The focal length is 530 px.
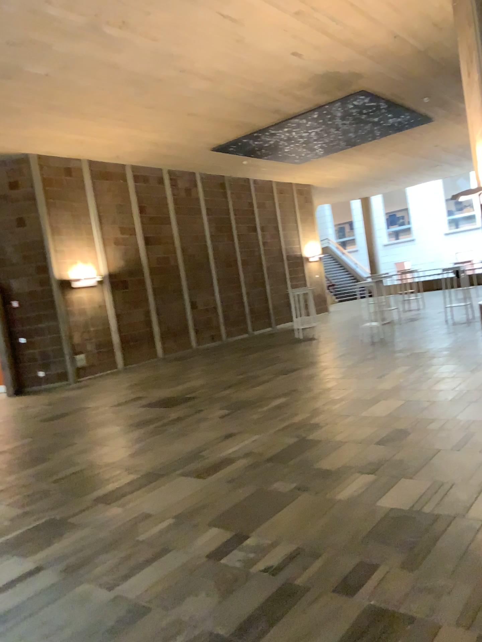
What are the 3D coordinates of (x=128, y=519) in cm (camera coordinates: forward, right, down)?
(363, -78, 137)

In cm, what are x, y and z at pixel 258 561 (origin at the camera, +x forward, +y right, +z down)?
(281, 9, 128)

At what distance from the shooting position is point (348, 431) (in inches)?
188

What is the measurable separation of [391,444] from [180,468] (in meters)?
1.75

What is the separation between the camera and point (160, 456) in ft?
15.9

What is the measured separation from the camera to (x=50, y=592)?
2826 millimetres

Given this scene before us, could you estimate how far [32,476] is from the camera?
4840mm

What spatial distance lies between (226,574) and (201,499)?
3.54ft

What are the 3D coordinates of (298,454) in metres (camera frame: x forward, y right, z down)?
(4.41, 0.47, 1.12)

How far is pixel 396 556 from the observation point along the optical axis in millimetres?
2654

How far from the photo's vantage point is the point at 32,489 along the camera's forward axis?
454 cm

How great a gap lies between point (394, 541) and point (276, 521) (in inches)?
29.4

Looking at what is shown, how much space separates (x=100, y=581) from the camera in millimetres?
2844

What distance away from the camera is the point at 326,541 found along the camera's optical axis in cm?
291

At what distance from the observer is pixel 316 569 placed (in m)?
2.64
